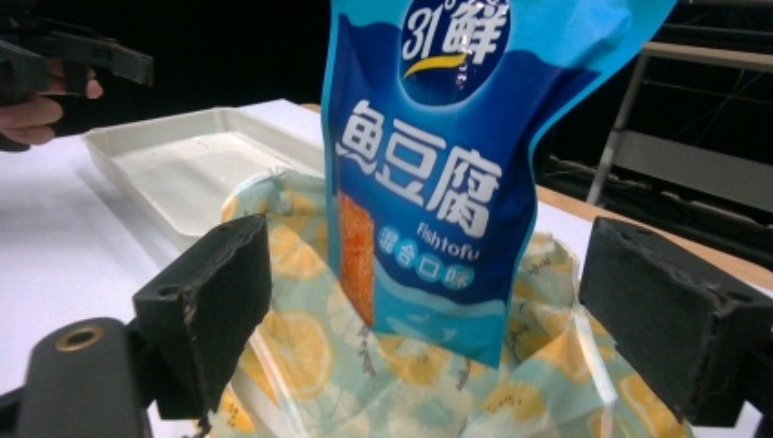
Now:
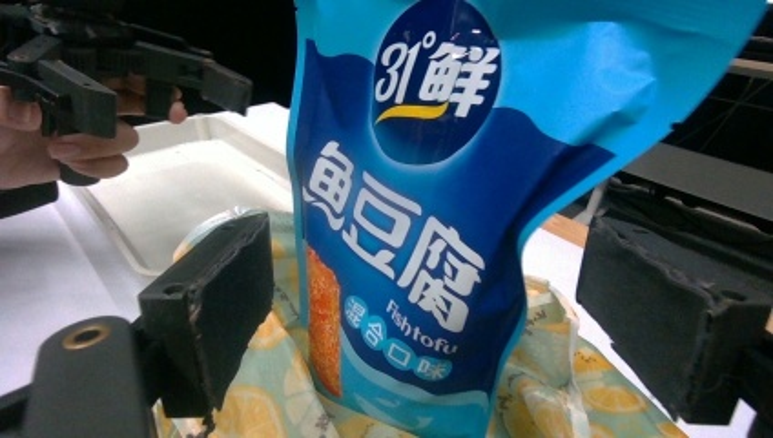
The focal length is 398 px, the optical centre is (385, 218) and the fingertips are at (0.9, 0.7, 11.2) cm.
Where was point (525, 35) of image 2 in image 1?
out of view
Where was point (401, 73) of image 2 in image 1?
[426, 33]
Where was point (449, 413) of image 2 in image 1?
[471, 325]
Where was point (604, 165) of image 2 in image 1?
[593, 81]
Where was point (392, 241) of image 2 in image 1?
[421, 173]
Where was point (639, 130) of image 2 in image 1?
[619, 53]
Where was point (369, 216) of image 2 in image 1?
[400, 155]
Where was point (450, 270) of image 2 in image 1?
[473, 183]
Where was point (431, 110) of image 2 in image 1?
[453, 59]
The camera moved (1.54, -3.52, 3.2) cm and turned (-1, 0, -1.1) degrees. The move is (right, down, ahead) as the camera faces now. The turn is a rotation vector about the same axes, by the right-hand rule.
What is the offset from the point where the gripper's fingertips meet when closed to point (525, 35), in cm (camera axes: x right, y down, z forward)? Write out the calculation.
In image 1: out of view, so can't triangulate
Estimated depth ~ 12.1 cm
Right of the camera = (x - centre x) * depth / focal length = (525 - 385) * 12.1 / 398 = 4.3 cm
Down from the camera = (y - centre y) * depth / focal length = (35 - 218) * 12.1 / 398 = -5.6 cm
Offset = (right, down, depth) - fingertips = (4.3, -5.6, 12.1) - (0.9, 0.7, 11.2) = (3.4, -6.3, 0.9) cm
Is that point where the fingertips would close? no
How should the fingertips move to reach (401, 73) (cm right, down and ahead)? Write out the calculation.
In image 1: (426, 33)
Lens distortion: small
Without the rotation = (426, 33) rotated by (1, 0, 1.1) degrees = (430, 25)
Parallax in y = 25 - 73 = -48 px
Pixels from centre = 25 - 218 = -193 px
Depth = (focal length * move down - pixels from centre * move ahead) / parallax = (398 * (-3.52) - (-193) * 3.2) / (-48) = (-1400.96 - (-617.6)) / (-48) = -783.36 / (-48) = 16.3 cm
Right of the camera = (x - centre x) * depth / focal length = (401 - 385) * 16.3 / 398 = 0.7 cm
Down from the camera = (y - centre y) * depth / focal length = (73 - 218) * 16.3 / 398 = -5.9 cm
Offset = (right, down, depth) - fingertips = (0.7, -5.9, 16.3) - (0.9, 0.7, 11.2) = (-0.2, -6.6, 5.1) cm
Is that point where the fingertips would close? no
